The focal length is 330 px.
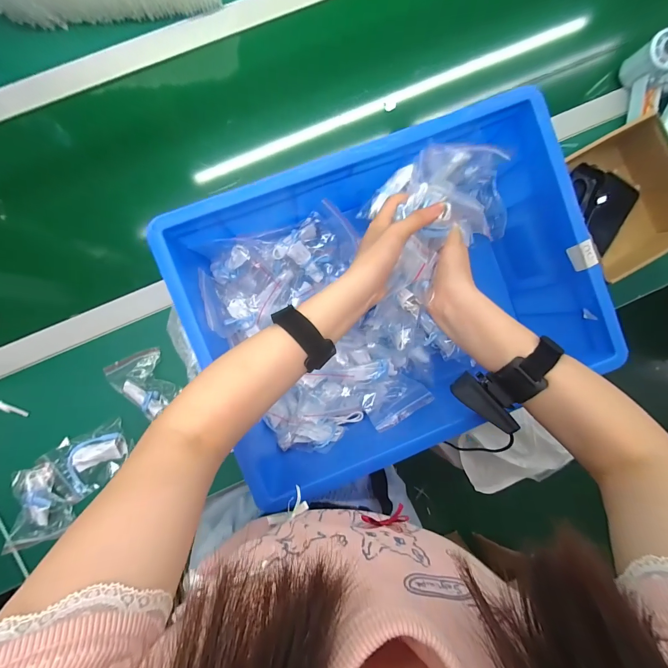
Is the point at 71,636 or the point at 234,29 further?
the point at 234,29

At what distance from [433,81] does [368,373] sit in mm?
921

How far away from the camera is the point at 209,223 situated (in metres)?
0.371

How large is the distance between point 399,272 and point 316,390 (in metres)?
0.223

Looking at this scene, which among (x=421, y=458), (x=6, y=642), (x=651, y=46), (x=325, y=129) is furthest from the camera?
(x=421, y=458)

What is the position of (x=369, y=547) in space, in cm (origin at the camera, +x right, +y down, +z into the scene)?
(2.1, 12.6, 19.2)

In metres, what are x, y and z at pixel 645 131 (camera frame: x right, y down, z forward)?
(0.481, -0.314, 0.504)

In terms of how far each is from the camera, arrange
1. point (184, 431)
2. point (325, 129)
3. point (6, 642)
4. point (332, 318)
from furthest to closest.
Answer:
point (325, 129) → point (332, 318) → point (184, 431) → point (6, 642)

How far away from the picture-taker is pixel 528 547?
1.118m

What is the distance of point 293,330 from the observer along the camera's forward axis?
0.975 ft

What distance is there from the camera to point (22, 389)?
0.500 metres

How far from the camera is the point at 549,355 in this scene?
0.940 ft

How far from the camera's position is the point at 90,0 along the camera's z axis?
0.452m

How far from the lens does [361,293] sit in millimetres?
314

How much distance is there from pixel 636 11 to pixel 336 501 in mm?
1458

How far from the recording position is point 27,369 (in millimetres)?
501

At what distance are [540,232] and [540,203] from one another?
35mm

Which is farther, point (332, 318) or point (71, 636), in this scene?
point (332, 318)

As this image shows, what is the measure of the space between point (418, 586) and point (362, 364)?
334mm

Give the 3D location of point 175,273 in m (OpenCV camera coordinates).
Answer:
(-0.171, -0.065, 0.353)

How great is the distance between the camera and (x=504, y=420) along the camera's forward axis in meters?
0.327

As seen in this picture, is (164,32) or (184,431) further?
(164,32)

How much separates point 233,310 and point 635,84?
0.722 metres
